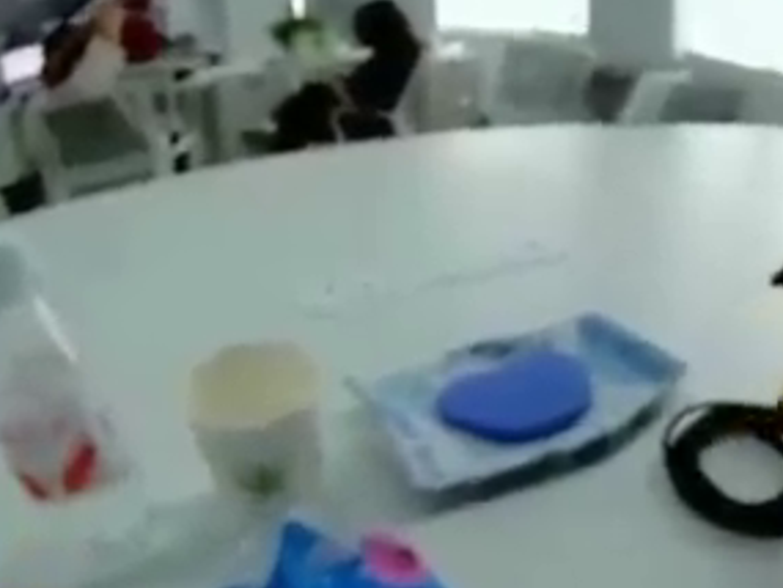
[request] If the paper cup were mistakenly moved to exactly where the blue disc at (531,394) is, would it shift to the left or right? Return JSON.
[reply] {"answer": "right"}
[request] Which way, right or left in the camera view, would the blue disc need to slide to close the horizontal gap with the paper cup? Return JSON.
[reply] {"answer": "left"}
